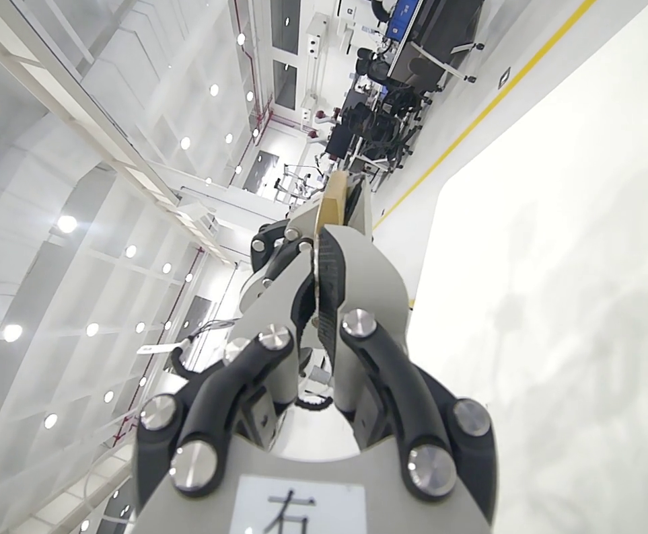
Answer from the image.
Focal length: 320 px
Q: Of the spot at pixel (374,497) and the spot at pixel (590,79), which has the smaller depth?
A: the spot at pixel (374,497)
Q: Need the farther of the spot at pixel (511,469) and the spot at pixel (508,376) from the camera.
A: the spot at pixel (508,376)
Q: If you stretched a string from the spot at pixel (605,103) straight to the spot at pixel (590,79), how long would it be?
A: 6.4 centimeters
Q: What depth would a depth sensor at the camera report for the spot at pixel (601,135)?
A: 32.0 centimeters
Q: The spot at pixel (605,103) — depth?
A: 32.7 centimeters
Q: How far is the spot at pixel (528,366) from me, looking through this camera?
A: 32.2 centimeters
